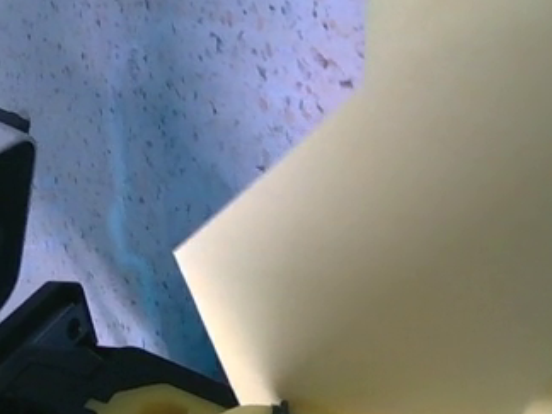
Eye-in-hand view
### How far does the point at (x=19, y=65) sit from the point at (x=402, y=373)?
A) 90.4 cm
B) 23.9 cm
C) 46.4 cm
B) 23.9 cm

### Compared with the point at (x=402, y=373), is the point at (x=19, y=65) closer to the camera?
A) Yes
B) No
B) No

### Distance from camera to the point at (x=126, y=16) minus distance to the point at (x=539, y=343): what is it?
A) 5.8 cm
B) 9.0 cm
B) 9.0 cm

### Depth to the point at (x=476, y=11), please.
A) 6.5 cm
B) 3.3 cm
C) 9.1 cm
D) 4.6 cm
C) 9.1 cm

